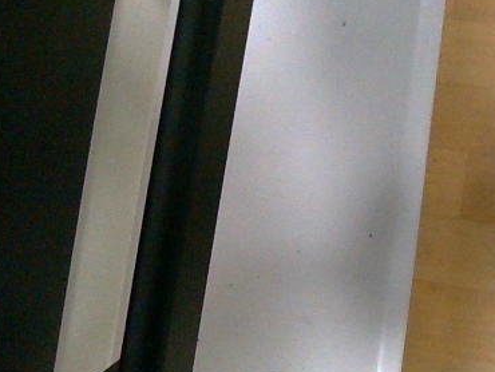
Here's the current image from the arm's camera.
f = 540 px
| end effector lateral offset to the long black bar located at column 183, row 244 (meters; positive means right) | -0.029 |
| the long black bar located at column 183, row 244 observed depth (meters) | 0.077 |
